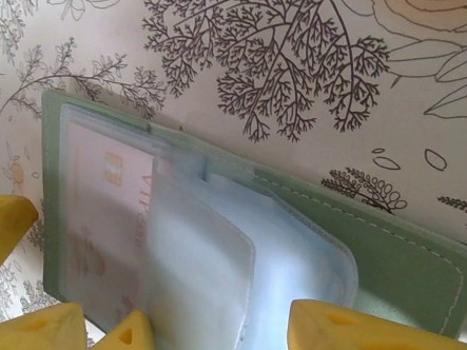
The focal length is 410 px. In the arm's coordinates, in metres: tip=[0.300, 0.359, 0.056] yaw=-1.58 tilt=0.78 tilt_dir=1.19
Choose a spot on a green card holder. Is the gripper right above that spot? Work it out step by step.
Green card holder: at (422, 278)
Spot straight below the gripper: (279, 262)
Gap right in the image ≈ 0.038 m
Gap up in the image ≈ 0.006 m (measured parallel to the ground, though from here the point appears below the landing spot)
Image right, in the arm's axes = (cos(yaw), sin(yaw)) = (cos(-1.58), sin(-1.58)) = (-0.009, -1.000)
Image up, in the arm's axes = (-sin(yaw), cos(yaw)) = (1.000, -0.009)
Move = gap right × image right + gap up × image up = 0.038 × (-0.009, -1.000) + 0.006 × (1.000, -0.009) = (0.006, -0.038) m
Target = tip + move = (0.300, 0.359) + (0.006, -0.038) = (0.306, 0.321) m
Distance to move = √(0.006² + (-0.038)²) = 0.038 m
Lined up (within 0.02 m)? 0.038 ≥ 0.02, so no
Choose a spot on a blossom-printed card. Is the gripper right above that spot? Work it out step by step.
Blossom-printed card: at (108, 171)
Spot straight below the gripper: (279, 262)
Gap right in the image ≈ -0.065 m
Gap up in the image ≈ 0.021 m
Image right, in the arm's axes = (cos(yaw), sin(yaw)) = (cos(-1.58), sin(-1.58)) = (-0.009, -1.000)
Image up, in the arm's axes = (-sin(yaw), cos(yaw)) = (1.000, -0.009)
Move = gap right × image right + gap up × image up = -0.065 × (-0.009, -1.000) + 0.021 × (1.000, -0.009) = (0.022, 0.065) m
Target = tip + move = (0.300, 0.359) + (0.022, 0.065) = (0.322, 0.424) m
Distance to move = √(0.022² + 0.065²) = 0.069 m
Lined up (within 0.02 m)? 0.069 ≥ 0.02, so no
